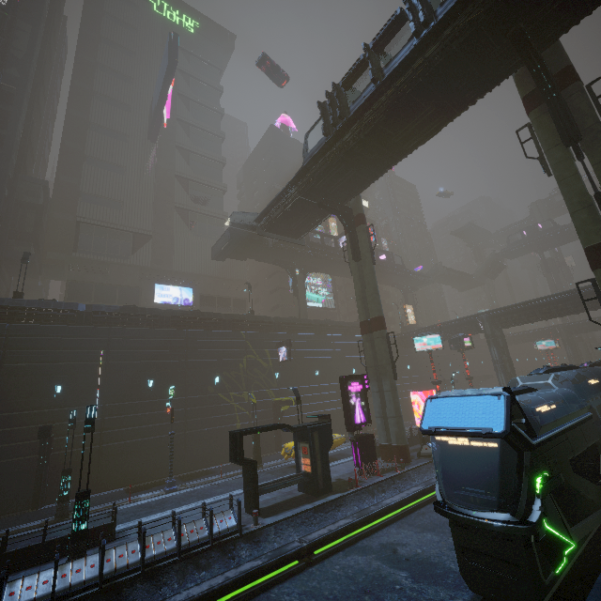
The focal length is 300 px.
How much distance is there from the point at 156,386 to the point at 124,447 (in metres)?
4.79

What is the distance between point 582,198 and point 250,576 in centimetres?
2070

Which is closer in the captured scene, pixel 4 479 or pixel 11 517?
pixel 11 517

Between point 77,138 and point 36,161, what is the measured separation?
13.1m

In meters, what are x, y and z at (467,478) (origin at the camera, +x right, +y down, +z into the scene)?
(5.36, 5.73, 9.67)

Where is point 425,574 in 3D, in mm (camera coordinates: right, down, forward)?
(4312, 9415, 10336)

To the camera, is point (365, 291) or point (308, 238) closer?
point (365, 291)

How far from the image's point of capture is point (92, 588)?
9.51m

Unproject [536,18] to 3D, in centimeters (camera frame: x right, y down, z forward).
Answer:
(1060, -1266, 1348)

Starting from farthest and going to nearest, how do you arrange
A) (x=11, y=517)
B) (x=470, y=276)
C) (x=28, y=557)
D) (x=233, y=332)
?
(x=470, y=276) > (x=233, y=332) > (x=11, y=517) > (x=28, y=557)

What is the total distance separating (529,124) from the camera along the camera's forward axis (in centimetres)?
1612

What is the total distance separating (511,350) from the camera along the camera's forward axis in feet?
227

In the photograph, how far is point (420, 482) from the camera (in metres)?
18.4

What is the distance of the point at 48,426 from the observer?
58.9 feet

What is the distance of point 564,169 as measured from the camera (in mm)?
14500

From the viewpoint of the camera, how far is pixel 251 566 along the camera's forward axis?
1056 cm

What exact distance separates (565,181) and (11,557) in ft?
92.7

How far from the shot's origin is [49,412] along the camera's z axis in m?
20.8

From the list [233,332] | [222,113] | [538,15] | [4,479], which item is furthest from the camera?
[222,113]

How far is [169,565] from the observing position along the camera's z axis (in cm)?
1066

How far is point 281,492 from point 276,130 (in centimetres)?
6272

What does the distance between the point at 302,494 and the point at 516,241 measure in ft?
229

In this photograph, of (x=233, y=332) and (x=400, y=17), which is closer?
(x=400, y=17)
